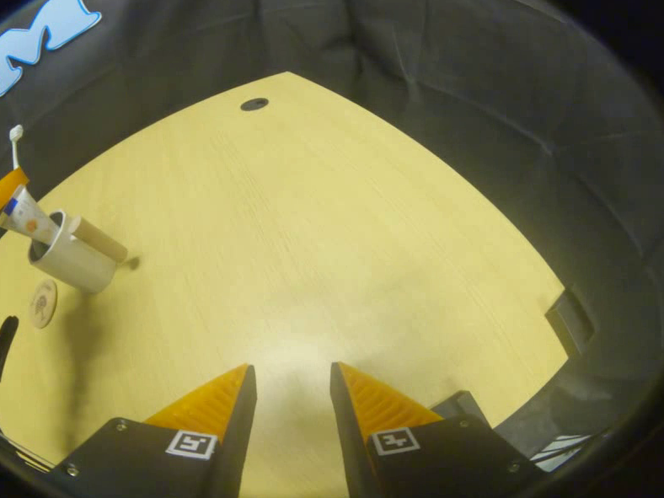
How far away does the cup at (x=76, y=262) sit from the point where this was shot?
It's about 20.1 cm away.

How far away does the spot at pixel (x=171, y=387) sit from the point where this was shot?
It's about 19.4 cm away.

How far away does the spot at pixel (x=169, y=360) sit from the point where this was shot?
It's about 21.0 cm away.

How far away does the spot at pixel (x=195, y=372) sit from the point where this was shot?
It's about 20.5 cm away.

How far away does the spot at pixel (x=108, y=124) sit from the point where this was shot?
It's about 42.2 cm away.

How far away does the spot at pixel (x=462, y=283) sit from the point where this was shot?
It's about 24.5 cm away.

